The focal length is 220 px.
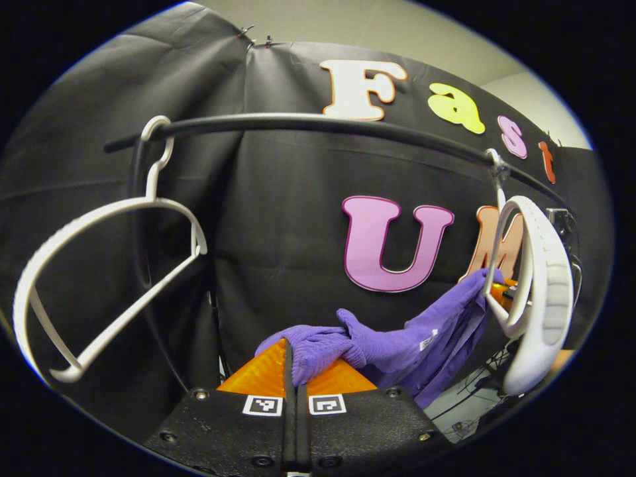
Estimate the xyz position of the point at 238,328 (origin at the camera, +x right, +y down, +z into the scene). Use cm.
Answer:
(-21.9, 29.3, 52.0)

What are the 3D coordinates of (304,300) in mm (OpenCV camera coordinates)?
(-33, 185, 533)

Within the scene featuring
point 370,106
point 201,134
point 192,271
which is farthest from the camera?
point 370,106

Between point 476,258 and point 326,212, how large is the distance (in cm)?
47.2

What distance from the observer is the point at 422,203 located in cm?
51.1

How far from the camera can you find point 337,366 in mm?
97

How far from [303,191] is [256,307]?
0.366 meters

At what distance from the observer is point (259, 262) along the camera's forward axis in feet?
1.667

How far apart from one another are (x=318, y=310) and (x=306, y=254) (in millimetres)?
177

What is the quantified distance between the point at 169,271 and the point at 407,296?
0.596 m

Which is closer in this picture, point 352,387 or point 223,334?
point 352,387

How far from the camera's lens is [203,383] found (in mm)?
404

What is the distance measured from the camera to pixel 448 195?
500mm

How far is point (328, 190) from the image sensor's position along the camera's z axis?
50.9 cm

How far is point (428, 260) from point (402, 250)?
0.295 ft

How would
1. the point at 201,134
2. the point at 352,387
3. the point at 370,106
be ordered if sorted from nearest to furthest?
1. the point at 352,387
2. the point at 201,134
3. the point at 370,106

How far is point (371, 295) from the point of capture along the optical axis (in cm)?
54.7

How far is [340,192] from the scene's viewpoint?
51.1cm

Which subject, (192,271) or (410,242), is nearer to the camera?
(192,271)

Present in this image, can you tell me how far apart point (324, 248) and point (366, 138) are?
346 mm

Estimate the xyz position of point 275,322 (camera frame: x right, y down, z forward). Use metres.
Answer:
(-0.112, 0.260, 0.527)

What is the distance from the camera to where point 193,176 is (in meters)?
0.349

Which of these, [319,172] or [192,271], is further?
[319,172]
